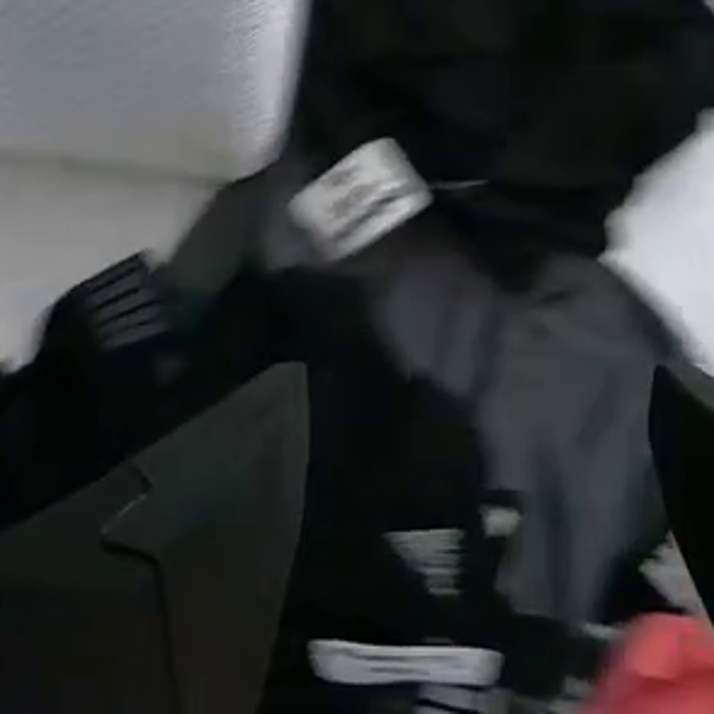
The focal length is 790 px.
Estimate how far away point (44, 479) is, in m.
0.259
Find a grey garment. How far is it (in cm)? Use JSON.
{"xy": [542, 353], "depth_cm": 35.6}
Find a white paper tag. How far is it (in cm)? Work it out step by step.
Position in the image: (358, 202)
Edges: (309, 233), (410, 165)
Span in pixels = √((410 − 309)² + (233 − 165)²) = 122 px
True span ≈ 5.7 cm
Depth = focal length × true span / span in pixels = 790 × 5.7 / 122 = 36.9 cm
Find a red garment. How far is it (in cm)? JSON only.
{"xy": [671, 676], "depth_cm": 27.8}
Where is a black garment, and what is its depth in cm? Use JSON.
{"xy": [537, 57], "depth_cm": 38.8}
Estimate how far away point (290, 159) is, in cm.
38.0
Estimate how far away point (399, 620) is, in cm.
27.2
